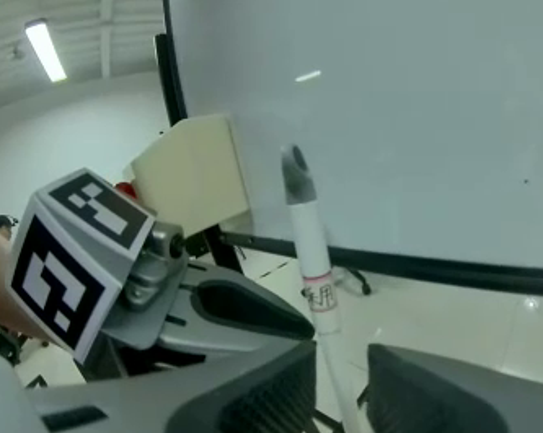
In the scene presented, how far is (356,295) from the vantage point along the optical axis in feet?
4.729

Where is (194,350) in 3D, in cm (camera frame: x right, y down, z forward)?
(-4.4, 7.1, 12.7)

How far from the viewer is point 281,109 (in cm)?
18.3

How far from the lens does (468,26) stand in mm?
69

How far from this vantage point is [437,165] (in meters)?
0.105

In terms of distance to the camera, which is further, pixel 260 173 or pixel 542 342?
pixel 542 342

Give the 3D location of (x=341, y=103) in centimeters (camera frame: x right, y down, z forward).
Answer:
(4.0, -7.1, 13.9)

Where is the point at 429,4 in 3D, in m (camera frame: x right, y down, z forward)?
(0.067, -0.104, 0.078)

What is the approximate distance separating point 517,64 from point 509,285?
112 millimetres

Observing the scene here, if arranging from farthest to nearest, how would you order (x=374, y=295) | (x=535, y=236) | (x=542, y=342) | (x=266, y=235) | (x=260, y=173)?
(x=374, y=295), (x=542, y=342), (x=266, y=235), (x=260, y=173), (x=535, y=236)

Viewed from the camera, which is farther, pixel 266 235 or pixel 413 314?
pixel 413 314

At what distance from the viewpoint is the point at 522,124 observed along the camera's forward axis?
2.60 inches

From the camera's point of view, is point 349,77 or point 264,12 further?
point 264,12

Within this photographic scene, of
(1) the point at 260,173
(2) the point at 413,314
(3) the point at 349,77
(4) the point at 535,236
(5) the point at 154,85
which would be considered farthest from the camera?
(5) the point at 154,85

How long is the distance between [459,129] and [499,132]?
0.020 metres

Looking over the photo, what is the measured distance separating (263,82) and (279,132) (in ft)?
0.145

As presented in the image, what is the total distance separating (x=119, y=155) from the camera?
3.579 metres

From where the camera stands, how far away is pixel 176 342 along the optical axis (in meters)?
0.123

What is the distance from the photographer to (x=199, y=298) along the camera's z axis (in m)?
0.169

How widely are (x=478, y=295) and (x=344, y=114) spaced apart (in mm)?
1415

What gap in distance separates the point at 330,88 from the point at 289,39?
0.051m

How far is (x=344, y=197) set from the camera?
16.4cm

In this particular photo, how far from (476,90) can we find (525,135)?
31 mm
